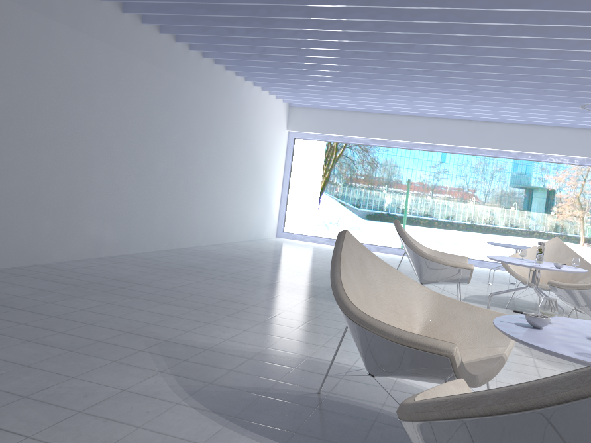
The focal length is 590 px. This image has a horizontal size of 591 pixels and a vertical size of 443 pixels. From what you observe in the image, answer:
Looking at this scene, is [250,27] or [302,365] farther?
[250,27]

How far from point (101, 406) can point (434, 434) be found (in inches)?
63.5

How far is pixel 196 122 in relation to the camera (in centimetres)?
753

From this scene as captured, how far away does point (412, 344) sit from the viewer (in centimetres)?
197

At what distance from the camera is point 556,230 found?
36.4ft

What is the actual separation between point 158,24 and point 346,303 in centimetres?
484

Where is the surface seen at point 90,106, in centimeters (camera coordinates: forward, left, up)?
(553, 193, 108)

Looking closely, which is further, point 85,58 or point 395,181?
point 395,181

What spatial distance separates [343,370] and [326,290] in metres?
2.53

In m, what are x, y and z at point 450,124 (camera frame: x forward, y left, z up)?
(9.96, -2.63, 1.66)

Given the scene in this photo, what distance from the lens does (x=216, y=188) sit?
27.4ft

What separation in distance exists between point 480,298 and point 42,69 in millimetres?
4826

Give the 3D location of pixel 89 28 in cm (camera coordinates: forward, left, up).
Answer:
(537, 189, 177)

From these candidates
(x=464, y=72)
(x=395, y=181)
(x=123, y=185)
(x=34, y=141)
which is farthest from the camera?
(x=395, y=181)

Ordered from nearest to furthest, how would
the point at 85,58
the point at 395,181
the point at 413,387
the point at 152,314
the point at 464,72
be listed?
the point at 413,387
the point at 152,314
the point at 85,58
the point at 464,72
the point at 395,181

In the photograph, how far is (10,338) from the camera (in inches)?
117

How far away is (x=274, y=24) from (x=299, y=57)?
1412 millimetres

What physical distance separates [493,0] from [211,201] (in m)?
4.89

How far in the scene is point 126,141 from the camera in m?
6.15

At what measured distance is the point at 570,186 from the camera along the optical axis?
11019mm

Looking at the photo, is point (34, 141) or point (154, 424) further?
point (34, 141)

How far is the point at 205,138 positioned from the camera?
25.7 ft

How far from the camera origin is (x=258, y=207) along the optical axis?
9.99 meters
